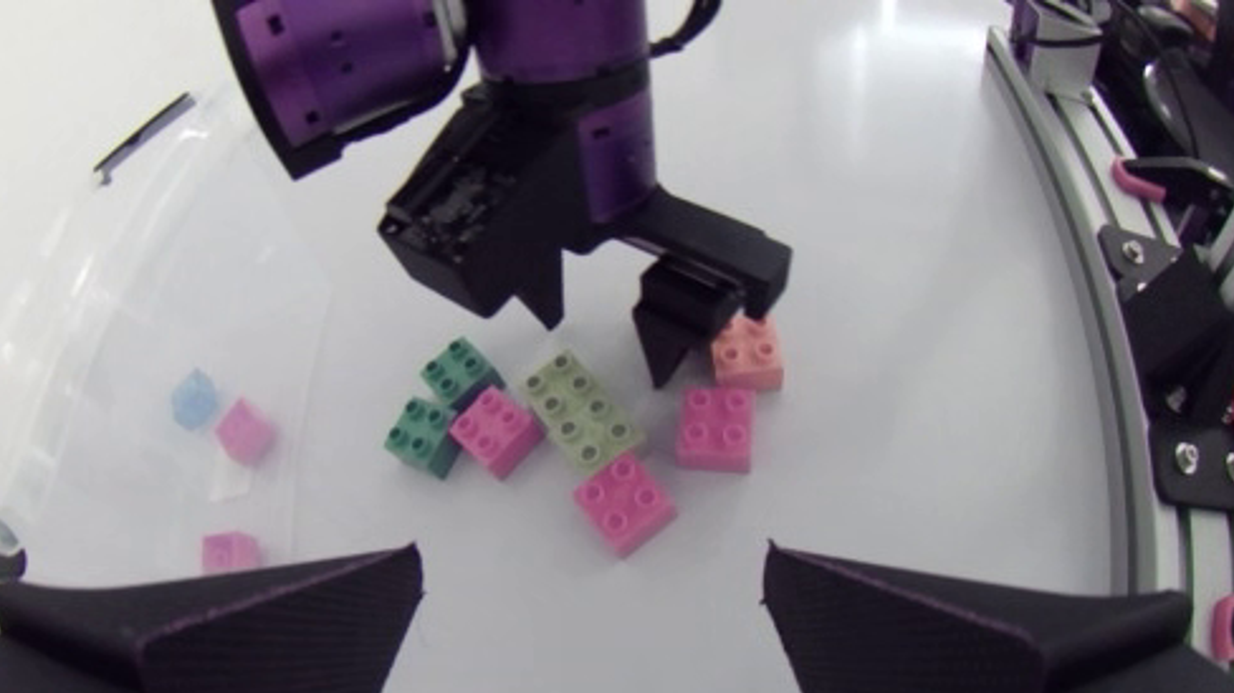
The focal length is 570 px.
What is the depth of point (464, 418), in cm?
26.9
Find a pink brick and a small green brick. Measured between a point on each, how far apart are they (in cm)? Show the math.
Pink brick: at (494, 431), depth ~ 26.5 cm
Small green brick: at (421, 441), depth ~ 27.2 cm
Difference across the image ~ 3.8 cm
Depth difference = 27.2 - 26.5 = 0.7 cm
Straight-line distance = sqrt(difference across the image**2 + depth difference**2) = sqrt(3.8**2 + 0.7**2) = 3.9 cm
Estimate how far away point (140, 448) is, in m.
0.18
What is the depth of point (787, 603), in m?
0.09
